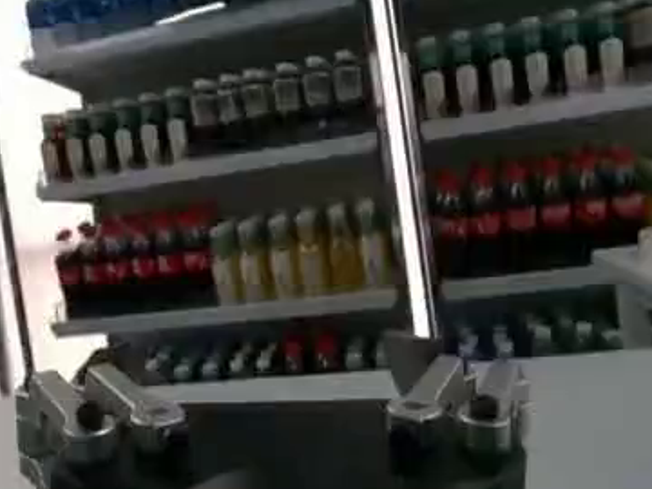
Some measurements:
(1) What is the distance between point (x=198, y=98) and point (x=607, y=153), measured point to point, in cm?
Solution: The distance is about 95.0 centimeters.
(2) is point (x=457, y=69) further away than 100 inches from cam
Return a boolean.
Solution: false
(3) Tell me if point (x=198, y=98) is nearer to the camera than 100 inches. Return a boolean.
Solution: true
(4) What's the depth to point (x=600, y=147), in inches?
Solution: Maybe 59.7 inches.
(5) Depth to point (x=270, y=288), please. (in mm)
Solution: Roughly 1443 millimeters from the viewpoint.
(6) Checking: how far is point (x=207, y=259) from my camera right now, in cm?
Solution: Looks like 146.3 centimeters.
